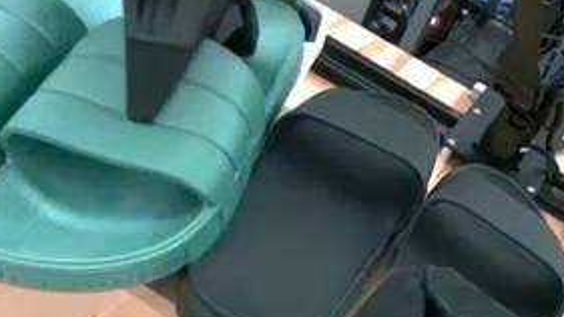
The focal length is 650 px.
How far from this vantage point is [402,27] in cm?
271.1

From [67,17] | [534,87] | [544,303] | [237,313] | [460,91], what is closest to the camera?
[237,313]

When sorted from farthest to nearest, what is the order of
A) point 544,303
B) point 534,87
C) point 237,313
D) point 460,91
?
point 460,91
point 534,87
point 544,303
point 237,313

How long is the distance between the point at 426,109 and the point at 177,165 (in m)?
0.60

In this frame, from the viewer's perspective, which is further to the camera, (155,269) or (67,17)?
(67,17)

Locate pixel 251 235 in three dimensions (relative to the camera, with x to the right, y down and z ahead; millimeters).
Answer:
(-14, 38, 324)

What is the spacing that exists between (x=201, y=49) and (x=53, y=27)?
0.314 feet

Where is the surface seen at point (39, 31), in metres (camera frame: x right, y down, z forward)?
(-0.126, -0.066, 0.362)

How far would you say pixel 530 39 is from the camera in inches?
24.79

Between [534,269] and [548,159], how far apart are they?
47.1cm

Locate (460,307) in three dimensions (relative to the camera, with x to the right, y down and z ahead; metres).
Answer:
(0.024, 0.020, 0.083)

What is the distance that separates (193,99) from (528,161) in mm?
565

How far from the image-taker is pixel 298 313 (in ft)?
0.95

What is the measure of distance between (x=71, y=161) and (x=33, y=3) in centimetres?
10.5

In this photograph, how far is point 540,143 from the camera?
2.523ft

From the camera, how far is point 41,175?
1.034 ft

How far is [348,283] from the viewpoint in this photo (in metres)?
0.32

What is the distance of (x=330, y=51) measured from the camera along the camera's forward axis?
2.920 ft

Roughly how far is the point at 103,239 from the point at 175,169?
0.05 meters

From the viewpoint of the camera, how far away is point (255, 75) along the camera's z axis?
14.82 inches

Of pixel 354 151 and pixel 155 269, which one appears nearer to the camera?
pixel 155 269

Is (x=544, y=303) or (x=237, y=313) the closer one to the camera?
(x=237, y=313)

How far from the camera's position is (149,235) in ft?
1.01
